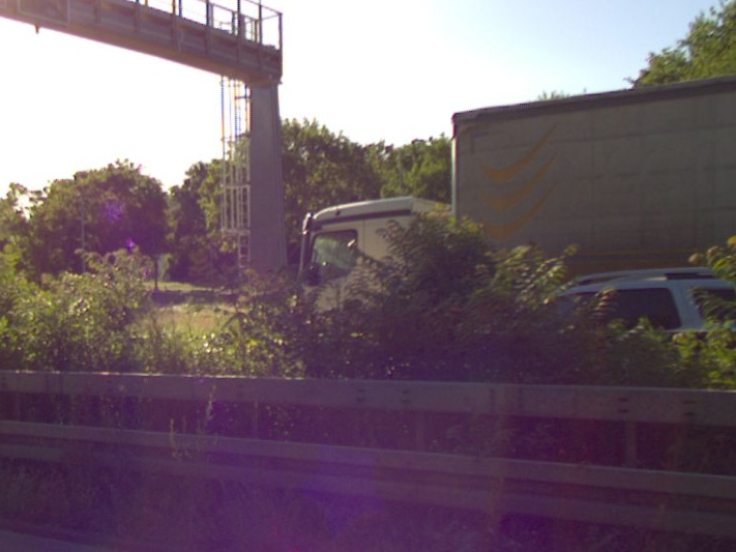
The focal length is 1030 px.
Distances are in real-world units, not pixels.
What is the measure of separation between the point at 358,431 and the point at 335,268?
1445mm

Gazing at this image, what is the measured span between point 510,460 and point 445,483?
1.51 feet

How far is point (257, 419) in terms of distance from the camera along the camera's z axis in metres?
7.43

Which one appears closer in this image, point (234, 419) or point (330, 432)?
point (234, 419)

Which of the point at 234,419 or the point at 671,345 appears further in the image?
the point at 234,419

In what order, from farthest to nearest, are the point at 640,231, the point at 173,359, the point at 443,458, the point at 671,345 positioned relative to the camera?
the point at 640,231
the point at 173,359
the point at 671,345
the point at 443,458

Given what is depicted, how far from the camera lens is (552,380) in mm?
6448

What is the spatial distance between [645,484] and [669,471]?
0.14m

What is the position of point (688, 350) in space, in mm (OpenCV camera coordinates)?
(1774, 425, 6316)

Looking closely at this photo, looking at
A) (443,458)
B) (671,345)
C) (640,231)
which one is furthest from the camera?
(640,231)

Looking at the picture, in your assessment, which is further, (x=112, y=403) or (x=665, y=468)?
(x=112, y=403)

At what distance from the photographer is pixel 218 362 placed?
26.5ft

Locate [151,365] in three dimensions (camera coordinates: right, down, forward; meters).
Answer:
(-1.77, 0.71, 8.27)

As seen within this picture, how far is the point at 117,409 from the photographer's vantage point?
28.1 ft

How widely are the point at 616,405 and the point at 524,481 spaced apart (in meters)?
0.66

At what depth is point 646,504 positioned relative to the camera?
570 centimetres

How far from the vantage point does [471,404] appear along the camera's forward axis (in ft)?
21.0

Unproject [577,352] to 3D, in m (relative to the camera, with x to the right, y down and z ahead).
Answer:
(1.25, 0.48, 6.76)

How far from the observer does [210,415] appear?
320 inches

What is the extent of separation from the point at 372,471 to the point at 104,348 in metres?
3.29

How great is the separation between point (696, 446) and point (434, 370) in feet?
5.46

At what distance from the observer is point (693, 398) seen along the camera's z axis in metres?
5.81

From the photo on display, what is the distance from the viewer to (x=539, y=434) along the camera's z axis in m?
6.26
